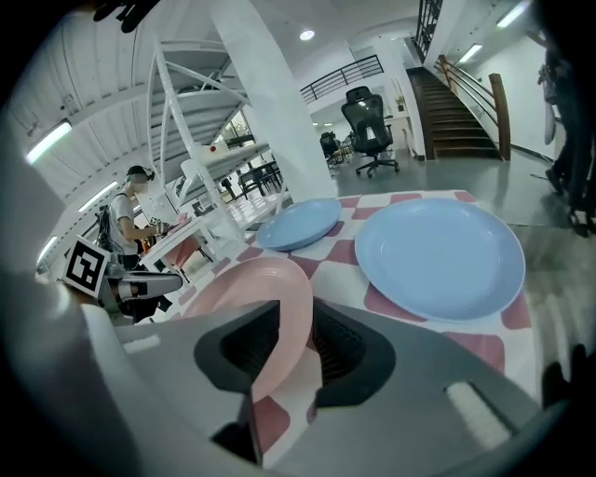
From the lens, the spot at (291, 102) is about 64.1 cm away.
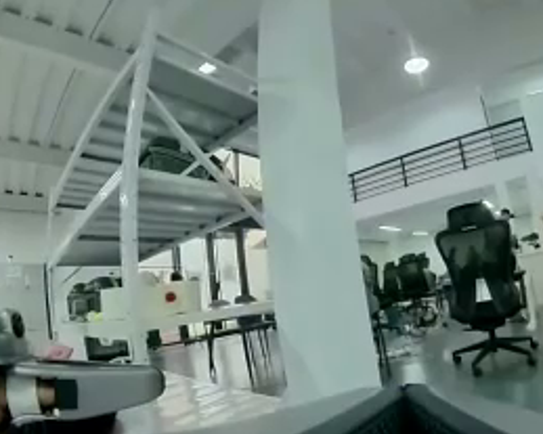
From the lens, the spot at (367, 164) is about 782.1 cm away.
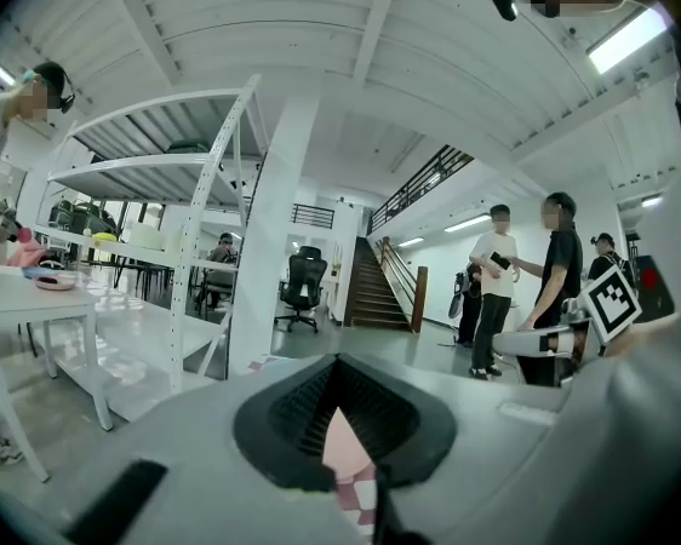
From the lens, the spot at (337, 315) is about 323.4 cm away.
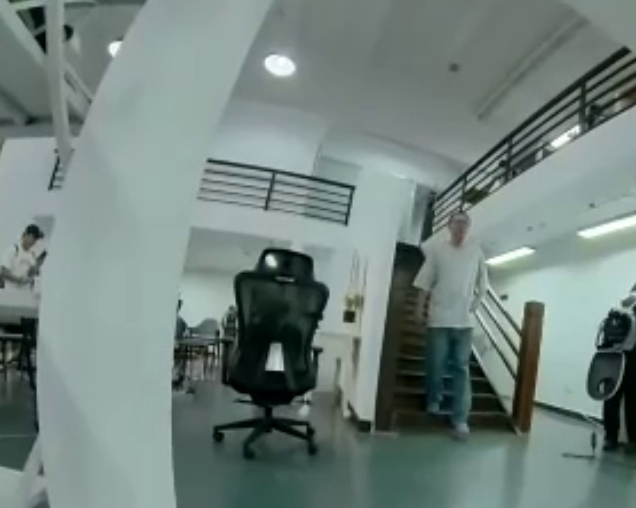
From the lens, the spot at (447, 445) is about 210.9 cm away.
